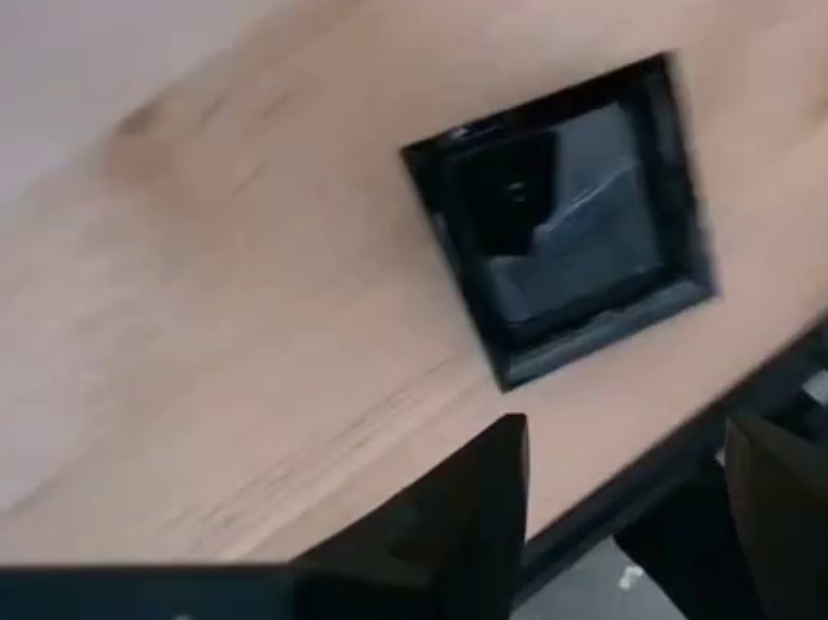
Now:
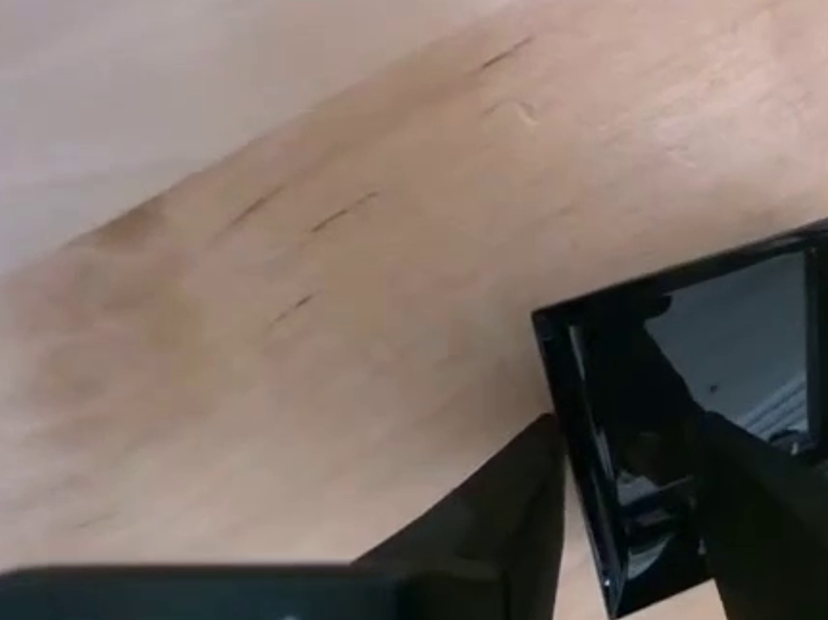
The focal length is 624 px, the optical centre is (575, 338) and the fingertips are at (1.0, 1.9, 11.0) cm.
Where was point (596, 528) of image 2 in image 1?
[487, 335]
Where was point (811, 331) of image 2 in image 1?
[639, 168]
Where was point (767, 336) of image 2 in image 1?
[606, 175]
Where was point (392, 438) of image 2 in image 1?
[335, 274]
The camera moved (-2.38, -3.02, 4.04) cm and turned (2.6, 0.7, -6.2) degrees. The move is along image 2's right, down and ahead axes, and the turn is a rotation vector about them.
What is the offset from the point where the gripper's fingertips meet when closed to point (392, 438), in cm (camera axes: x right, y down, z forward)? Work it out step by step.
Same point in image 1: (335, 274)
Lens distortion: small
Corrected for the turn = (335, 274) rotated by (-2.6, -0.7, 6.2) degrees = (334, 276)
Disparity in y = 276 - 438 = -162 px
Pixels from centre = 276 - 338 = -62 px
Depth = (focal length * move down - pixels from centre * move ahead) / disparity = (624 * (-3.02) - (-62) * 4.04) / (-162) = (-1884.48 - (-250.48)) / (-162) = -1634 / (-162) = 10.1 cm
Right of the camera = (x - centre x) * depth / focal length = (392 - 575) * 10.1 / 624 = -3.0 cm
Down from the camera = (y - centre y) * depth / focal length = (438 - 338) * 10.1 / 624 = 1.6 cm
From the fingertips = (right, down, depth) - fingertips = (-3.0, 1.6, 10.1) - (1.0, 1.9, 11.0) = (-4.0, -0.3, -0.9) cm
If I closed now, would that point be between the fingertips? maybe
